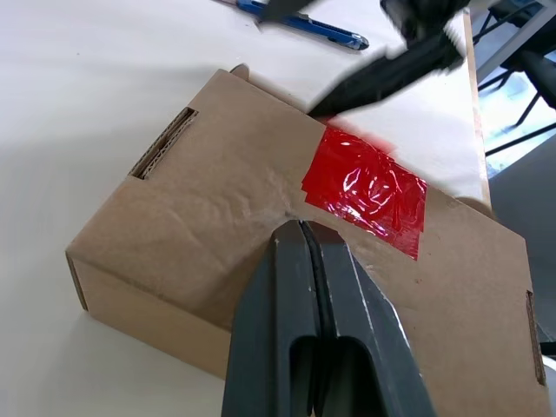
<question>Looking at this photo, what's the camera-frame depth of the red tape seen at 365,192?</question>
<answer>The estimated depth of the red tape seen at 365,192 from the camera is 12.6 cm.</answer>
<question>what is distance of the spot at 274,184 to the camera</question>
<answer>Relative to the camera, the spot at 274,184 sits at a depth of 11.4 cm.</answer>
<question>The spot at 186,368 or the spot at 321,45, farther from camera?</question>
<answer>Between the spot at 186,368 and the spot at 321,45, the one lying at greater depth is the spot at 321,45.</answer>
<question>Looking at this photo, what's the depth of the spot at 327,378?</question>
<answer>Along the camera's viewing axis, the spot at 327,378 is 6.3 cm out.</answer>
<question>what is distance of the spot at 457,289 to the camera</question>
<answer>From where the picture was taken, the spot at 457,289 is about 11.5 cm away.</answer>
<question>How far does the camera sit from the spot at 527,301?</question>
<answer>Seen from the camera, the spot at 527,301 lies at a depth of 12.5 cm.</answer>
